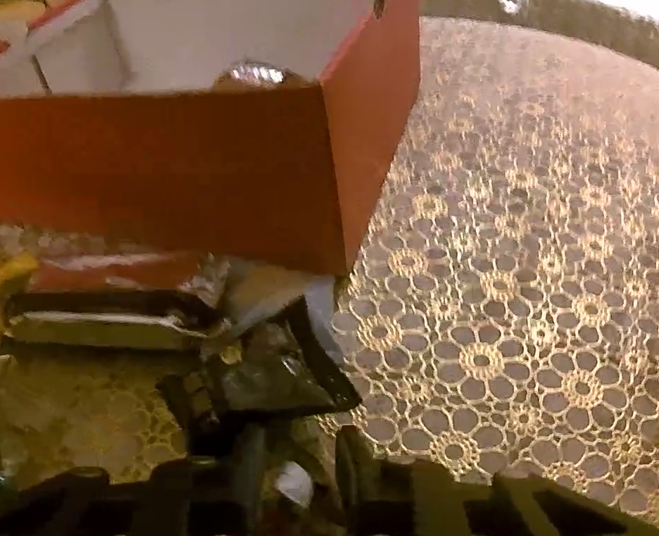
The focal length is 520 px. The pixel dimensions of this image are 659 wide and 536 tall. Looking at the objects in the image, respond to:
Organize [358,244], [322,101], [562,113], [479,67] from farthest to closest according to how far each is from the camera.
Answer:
1. [479,67]
2. [562,113]
3. [358,244]
4. [322,101]

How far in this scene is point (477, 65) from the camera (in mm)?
414

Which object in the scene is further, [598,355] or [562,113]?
[562,113]

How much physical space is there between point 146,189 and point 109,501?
19.7 cm

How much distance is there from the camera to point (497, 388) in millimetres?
216

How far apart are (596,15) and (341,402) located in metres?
0.88

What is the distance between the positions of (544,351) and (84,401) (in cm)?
21.9

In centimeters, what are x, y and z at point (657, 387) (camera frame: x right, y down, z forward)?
(15.4, 5.2, 20.7)

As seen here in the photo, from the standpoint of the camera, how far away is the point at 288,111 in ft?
0.63

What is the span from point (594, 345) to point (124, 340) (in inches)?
8.69

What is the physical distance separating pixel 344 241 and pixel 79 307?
0.13 m

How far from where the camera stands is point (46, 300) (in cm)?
23.2

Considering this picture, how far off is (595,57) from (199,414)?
1.535 ft

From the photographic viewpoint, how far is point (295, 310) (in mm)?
213

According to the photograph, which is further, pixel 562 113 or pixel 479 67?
pixel 479 67

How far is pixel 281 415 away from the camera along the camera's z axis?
0.19 metres

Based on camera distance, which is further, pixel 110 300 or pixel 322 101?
pixel 110 300

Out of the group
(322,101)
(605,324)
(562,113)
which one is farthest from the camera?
(562,113)

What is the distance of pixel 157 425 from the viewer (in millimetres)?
217

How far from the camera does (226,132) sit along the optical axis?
205 millimetres

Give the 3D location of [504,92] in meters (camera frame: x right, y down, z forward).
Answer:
(0.137, -0.139, 0.381)

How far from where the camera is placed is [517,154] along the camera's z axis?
326mm

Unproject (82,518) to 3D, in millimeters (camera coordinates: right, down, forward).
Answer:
(-38, 38, 69)
